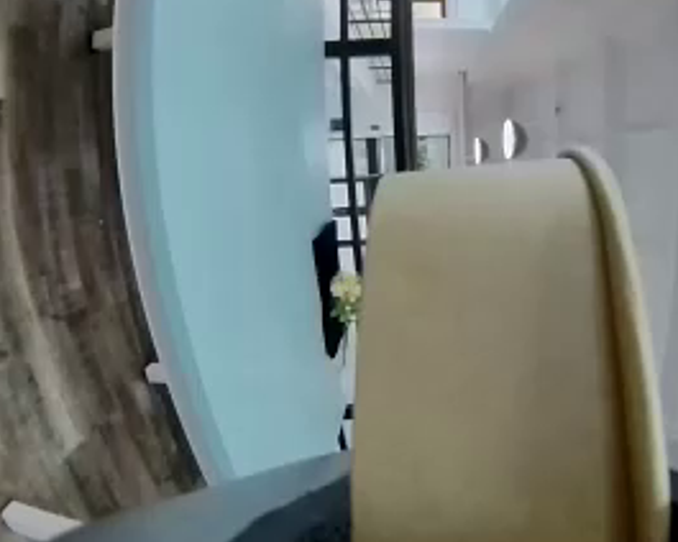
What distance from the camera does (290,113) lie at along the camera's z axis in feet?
2.91

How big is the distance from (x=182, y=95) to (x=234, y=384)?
413 mm

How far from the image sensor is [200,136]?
53.8 cm

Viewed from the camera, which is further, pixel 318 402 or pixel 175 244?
pixel 318 402

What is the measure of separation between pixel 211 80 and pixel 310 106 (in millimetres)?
537

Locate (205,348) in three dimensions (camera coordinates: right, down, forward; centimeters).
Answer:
(-18.4, 10.5, 55.7)

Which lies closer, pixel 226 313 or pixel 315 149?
pixel 226 313

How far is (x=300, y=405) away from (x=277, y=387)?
0.13m

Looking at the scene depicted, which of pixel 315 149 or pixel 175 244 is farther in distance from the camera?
pixel 315 149

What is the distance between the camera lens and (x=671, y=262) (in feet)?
10.74

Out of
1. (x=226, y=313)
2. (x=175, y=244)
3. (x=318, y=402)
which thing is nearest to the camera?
(x=175, y=244)

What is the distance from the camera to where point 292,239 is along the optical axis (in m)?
0.92

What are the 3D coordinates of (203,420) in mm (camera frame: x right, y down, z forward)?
(-199, 208, 563)

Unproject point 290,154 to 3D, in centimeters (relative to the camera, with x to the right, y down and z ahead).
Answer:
(-11.7, -26.0, 89.4)

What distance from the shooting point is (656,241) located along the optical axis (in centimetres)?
353.2

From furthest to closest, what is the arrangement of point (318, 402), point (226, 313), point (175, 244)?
1. point (318, 402)
2. point (226, 313)
3. point (175, 244)

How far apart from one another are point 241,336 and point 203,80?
38.6cm

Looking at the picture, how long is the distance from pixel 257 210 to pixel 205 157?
18.6 centimetres

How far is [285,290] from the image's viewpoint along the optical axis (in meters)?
0.86

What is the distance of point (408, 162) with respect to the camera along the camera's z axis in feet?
4.55

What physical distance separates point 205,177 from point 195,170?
0.03m

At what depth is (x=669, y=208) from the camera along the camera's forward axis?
10.459 feet

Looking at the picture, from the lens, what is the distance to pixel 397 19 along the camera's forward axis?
1256 mm
